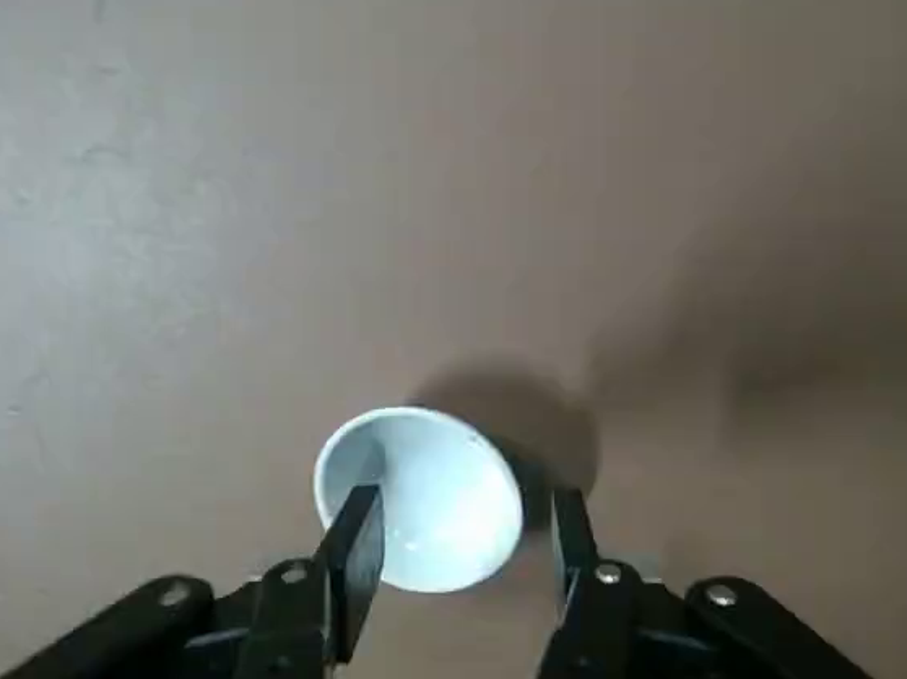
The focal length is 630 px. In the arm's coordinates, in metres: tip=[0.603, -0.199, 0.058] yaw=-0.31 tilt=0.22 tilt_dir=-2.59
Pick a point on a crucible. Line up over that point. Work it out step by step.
Crucible: at (438, 502)
Where the gripper would land: (490, 450)
Gap right in the picture ≈ -0.020 m
Gap up in the picture ≈ -0.029 m
Picture right, in the arm's axes = (cos(yaw), sin(yaw)) = (cos(-0.31), sin(-0.31)) = (0.952, -0.305)
Picture up, in the arm's axes = (-sin(yaw), cos(yaw)) = (0.305, 0.952)
Move = gap right × picture right + gap up × picture up = -0.020 × (0.952, -0.305) + (-0.029) × (0.305, 0.952) = (-0.028, -0.022) m
New position = tip + move = (0.603, -0.199) + (-0.028, -0.022) = (0.575, -0.221) m
Length of the move = √((-0.028)² + (-0.022)²) = 0.036 m
Lined up already (within 0.02 m)? 0.036 ≥ 0.02, so no
